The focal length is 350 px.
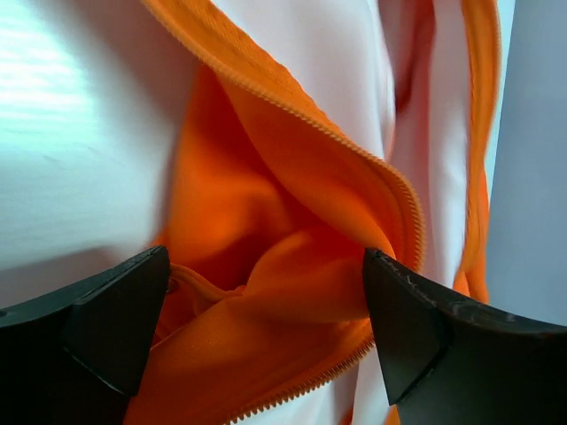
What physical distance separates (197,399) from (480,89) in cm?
25.9

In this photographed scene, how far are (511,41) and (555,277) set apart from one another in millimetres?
450

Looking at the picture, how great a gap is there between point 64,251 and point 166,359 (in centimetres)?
7.3

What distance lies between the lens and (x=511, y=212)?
26.76 inches

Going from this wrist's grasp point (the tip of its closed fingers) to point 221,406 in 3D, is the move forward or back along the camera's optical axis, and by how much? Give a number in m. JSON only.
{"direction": "back", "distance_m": 0.025}

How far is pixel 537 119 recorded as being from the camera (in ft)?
2.063

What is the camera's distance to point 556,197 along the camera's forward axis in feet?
2.058

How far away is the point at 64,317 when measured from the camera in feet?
0.254

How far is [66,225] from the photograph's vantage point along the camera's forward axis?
0.510 feet

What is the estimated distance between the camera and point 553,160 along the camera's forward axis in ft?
2.040

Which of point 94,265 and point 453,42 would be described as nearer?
point 94,265

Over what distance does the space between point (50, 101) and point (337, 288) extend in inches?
5.47

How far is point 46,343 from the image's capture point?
0.072m

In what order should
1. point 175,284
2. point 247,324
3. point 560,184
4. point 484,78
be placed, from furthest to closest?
1. point 560,184
2. point 484,78
3. point 175,284
4. point 247,324

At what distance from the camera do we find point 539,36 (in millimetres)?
611

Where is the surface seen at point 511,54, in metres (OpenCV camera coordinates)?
(0.438, -0.301, 0.641)

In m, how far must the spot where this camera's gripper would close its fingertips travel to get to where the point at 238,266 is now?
0.029

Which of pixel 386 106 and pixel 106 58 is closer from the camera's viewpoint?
pixel 106 58

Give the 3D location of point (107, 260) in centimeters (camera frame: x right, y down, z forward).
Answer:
(-8.2, 2.2, 16.7)

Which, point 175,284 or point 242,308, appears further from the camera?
point 175,284

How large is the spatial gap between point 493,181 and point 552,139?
11.6 centimetres

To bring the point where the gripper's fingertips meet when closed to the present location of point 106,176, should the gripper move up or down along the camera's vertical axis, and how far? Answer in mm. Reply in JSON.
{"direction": "up", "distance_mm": 35}

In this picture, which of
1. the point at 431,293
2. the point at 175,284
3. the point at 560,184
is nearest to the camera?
the point at 431,293

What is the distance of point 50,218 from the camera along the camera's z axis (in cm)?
15.1

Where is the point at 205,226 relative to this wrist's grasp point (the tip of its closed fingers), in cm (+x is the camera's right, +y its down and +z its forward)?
(-2.8, -1.2, 1.2)

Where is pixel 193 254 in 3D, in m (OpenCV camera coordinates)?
(-0.038, 0.018, 0.161)
